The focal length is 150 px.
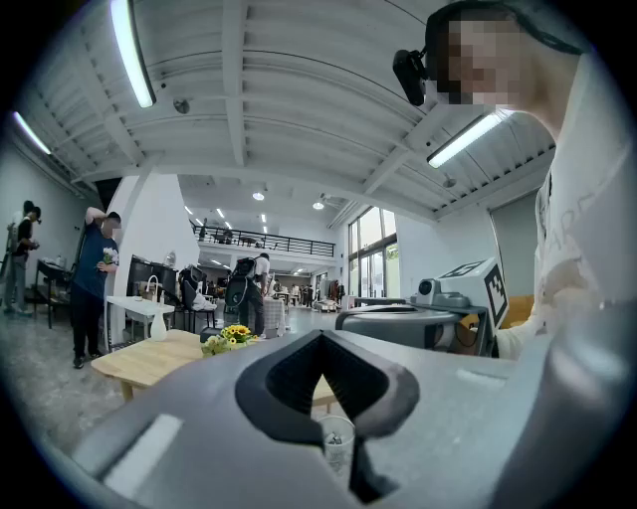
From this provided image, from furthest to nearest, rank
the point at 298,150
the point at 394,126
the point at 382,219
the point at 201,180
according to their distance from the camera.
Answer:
the point at 201,180, the point at 382,219, the point at 298,150, the point at 394,126

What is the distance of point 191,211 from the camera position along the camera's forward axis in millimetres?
6383

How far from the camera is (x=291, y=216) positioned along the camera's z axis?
276.70 inches

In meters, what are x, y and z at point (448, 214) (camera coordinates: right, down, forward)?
(2.595, -0.827, 2.421)

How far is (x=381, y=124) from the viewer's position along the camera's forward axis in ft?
4.116

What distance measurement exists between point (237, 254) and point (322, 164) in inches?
234.97

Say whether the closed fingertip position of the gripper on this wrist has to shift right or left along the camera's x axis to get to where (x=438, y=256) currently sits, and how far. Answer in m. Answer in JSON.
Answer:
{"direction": "right", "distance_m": 2.510}

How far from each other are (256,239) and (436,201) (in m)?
6.989

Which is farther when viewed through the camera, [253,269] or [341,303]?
[341,303]

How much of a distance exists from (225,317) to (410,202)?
15.916 ft

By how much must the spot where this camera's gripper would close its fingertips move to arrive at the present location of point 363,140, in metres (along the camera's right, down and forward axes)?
(0.530, -1.442, 1.409)

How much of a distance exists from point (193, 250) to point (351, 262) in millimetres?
6184

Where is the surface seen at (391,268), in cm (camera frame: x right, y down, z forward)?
(222.5, 42.4, 434.8)

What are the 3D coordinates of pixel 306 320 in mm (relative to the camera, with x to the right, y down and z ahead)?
(-394, 1962, 4269)

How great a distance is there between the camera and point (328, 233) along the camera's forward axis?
742.7 centimetres

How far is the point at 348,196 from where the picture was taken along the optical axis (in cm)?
225.3

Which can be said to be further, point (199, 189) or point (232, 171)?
point (199, 189)

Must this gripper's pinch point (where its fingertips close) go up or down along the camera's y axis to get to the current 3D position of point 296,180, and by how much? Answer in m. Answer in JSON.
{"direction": "up", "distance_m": 1.109}

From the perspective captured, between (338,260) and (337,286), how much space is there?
4.092 feet

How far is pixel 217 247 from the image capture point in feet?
20.197

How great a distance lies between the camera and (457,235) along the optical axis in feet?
7.573

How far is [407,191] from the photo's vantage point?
90.77 inches

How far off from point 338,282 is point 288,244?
286.5 cm

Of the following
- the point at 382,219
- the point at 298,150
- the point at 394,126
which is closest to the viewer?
the point at 394,126

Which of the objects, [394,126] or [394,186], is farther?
[394,186]

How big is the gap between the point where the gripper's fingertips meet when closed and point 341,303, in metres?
6.342

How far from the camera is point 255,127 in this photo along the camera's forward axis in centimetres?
137.3
